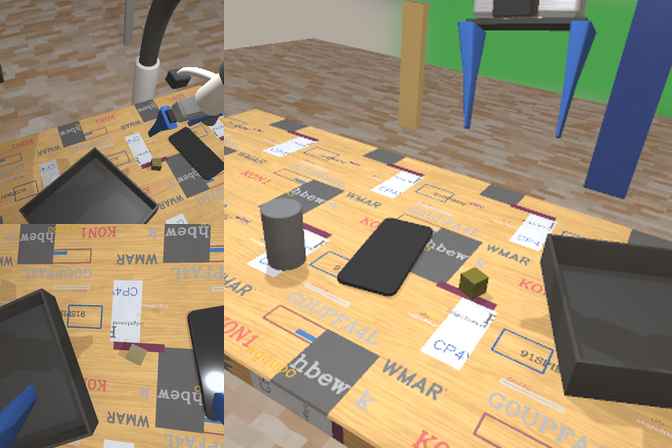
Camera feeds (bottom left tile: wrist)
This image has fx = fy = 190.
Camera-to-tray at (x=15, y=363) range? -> 32.4cm
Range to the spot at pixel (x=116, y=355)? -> 30.7cm
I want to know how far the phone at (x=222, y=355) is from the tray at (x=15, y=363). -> 32.5cm
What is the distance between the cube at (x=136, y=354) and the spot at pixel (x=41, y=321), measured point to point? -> 16.8cm
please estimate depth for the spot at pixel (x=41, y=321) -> 32.3cm
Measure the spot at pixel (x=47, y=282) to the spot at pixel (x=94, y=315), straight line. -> 10.3cm
